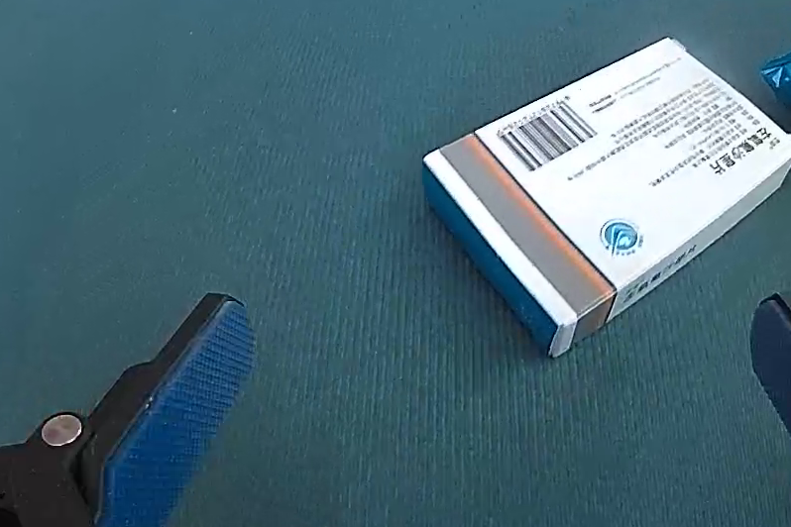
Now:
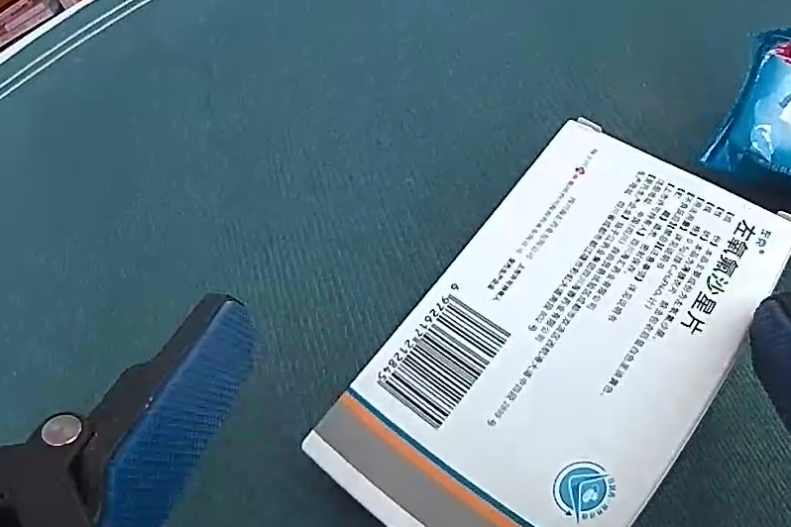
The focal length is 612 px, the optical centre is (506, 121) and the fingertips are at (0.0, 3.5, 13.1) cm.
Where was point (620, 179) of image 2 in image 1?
[691, 78]
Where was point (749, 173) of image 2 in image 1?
[786, 91]
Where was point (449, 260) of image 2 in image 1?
[567, 83]
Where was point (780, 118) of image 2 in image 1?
out of view
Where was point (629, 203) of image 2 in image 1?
[694, 92]
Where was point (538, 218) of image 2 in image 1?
[633, 80]
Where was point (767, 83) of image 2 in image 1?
out of view
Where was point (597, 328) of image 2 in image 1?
[655, 148]
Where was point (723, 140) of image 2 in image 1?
[778, 66]
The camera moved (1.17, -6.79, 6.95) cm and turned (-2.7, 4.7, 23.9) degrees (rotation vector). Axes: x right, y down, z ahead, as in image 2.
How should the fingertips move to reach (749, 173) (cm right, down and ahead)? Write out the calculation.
In image 1: (786, 91)
Lens distortion: too large to triangulate
Estimated depth ≈ 13.7 cm
Right of the camera ≈ 5.8 cm
Down from the camera ≈ 1.2 cm
From the fingertips = (right, down, depth) - fingertips = (5.8, 1.2, 13.7) - (0.0, 3.5, 13.1) = (5.8, -2.3, 0.6) cm
Is that point where the fingertips would close? no
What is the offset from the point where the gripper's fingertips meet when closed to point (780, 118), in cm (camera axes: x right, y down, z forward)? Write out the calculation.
In image 1: out of view, so can't triangulate
Estimated depth ≈ 13.9 cm
Right of the camera ≈ 6.7 cm
Down from the camera ≈ -0.1 cm
From the fingertips = (right, down, depth) - fingertips = (6.7, -0.1, 13.9) - (0.0, 3.5, 13.1) = (6.7, -3.6, 0.8) cm
Is that point where the fingertips would close? no
